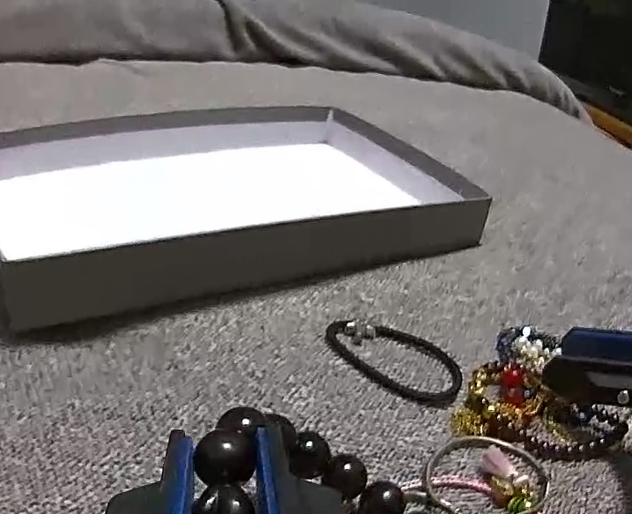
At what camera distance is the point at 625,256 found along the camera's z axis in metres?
0.392

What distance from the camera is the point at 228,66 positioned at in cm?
74.1

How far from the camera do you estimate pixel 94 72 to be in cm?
63.9

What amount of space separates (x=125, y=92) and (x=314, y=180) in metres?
0.295

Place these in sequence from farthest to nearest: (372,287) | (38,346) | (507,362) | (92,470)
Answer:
(372,287) → (507,362) → (38,346) → (92,470)

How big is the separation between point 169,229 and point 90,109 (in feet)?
0.895

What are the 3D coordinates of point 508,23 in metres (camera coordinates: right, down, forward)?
(0.848, -1.003, 2.088)

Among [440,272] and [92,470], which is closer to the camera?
[92,470]

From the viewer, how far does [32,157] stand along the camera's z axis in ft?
1.131

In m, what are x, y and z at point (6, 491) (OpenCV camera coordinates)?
(-0.092, 0.070, 0.134)

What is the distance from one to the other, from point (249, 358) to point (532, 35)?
2.217m

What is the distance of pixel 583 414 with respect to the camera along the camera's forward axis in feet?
0.698

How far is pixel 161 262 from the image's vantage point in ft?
0.745

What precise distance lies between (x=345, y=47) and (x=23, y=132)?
0.625 meters

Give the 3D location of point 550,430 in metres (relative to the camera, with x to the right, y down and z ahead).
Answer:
(0.101, 0.069, 0.206)

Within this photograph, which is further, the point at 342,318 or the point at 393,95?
the point at 393,95

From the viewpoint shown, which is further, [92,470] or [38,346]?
[38,346]

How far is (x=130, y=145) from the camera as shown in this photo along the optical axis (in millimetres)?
385

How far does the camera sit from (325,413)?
0.646ft

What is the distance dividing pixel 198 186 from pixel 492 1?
226.8 cm

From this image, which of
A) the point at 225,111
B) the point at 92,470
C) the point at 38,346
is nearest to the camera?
the point at 92,470

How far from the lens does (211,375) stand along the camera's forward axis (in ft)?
0.675

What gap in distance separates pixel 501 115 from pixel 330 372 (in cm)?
66.8
